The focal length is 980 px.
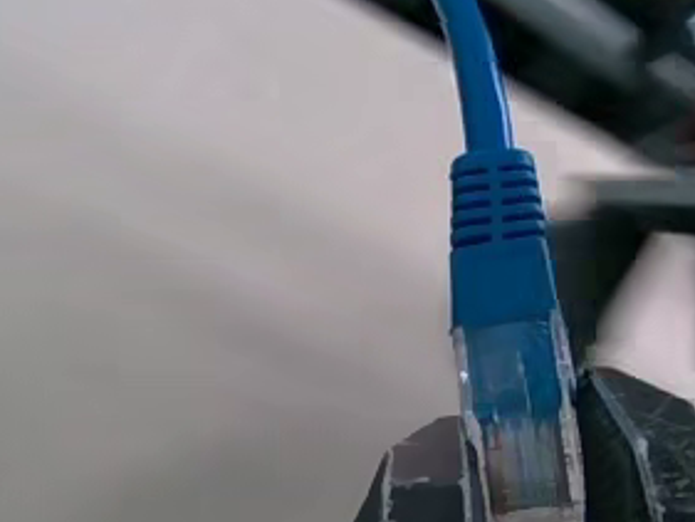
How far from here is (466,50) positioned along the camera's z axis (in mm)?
137

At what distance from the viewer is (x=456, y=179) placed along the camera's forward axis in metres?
0.120

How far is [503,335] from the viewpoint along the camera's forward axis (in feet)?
0.330

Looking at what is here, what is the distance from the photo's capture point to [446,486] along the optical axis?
7.9 centimetres

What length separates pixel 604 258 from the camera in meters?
0.196

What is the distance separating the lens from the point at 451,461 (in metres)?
0.085

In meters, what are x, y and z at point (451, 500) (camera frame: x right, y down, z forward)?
(0.008, 0.019, 0.076)

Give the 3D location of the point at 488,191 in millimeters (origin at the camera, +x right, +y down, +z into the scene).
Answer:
(16, -8, 115)

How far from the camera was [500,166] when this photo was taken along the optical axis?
11.7 cm

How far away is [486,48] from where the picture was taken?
13.7 cm

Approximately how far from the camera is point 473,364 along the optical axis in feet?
0.331
